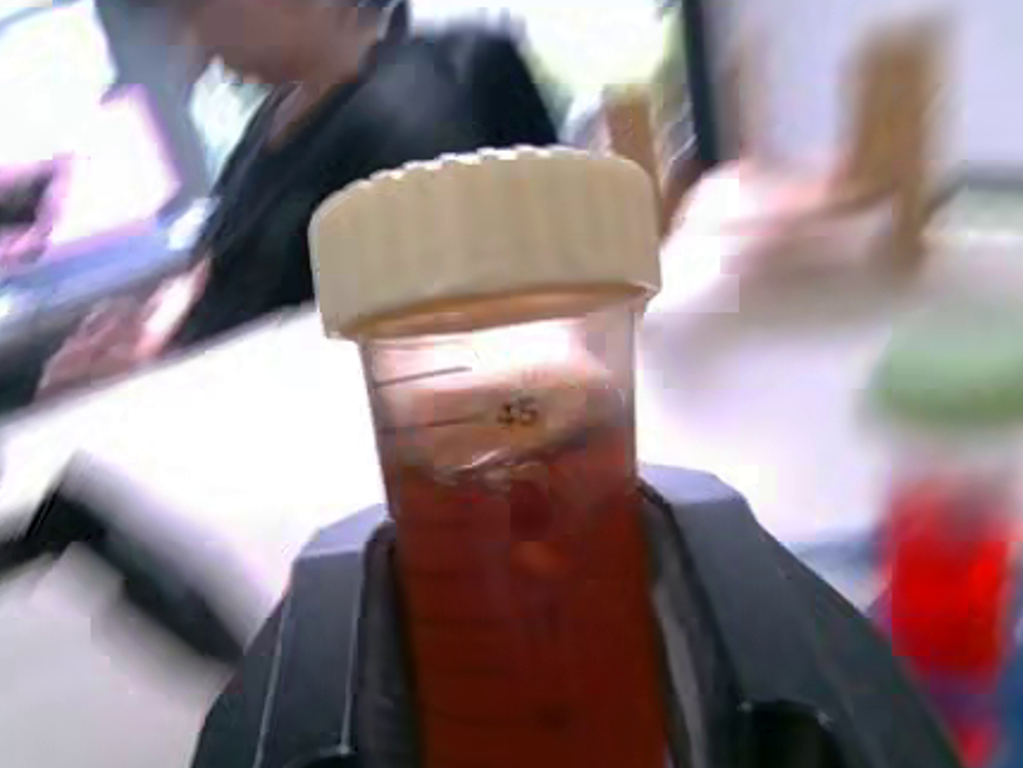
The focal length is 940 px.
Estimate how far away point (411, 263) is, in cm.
8.0
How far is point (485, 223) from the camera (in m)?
0.078
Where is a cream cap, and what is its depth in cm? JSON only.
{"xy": [494, 223], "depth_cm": 7.8}
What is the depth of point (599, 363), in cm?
8.7
